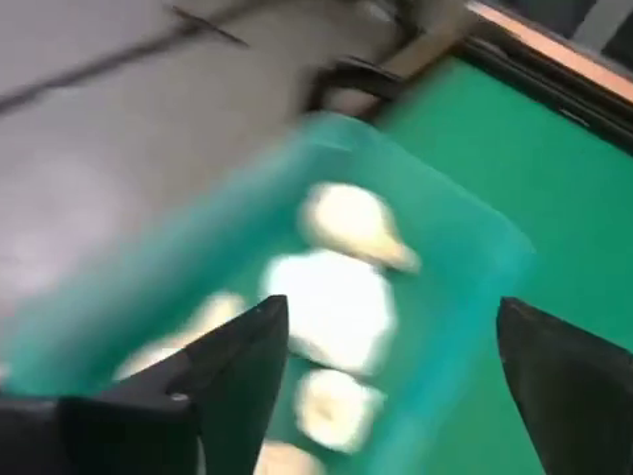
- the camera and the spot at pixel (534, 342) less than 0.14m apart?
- Yep.
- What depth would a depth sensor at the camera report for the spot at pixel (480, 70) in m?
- Approximately 0.424m.
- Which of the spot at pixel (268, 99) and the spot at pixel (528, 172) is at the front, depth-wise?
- The spot at pixel (528, 172).
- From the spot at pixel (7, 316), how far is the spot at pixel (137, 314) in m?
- Approximately 0.966m.
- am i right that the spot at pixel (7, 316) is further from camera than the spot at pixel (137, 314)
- Yep.
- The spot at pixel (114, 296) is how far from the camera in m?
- Approximately 0.178m.
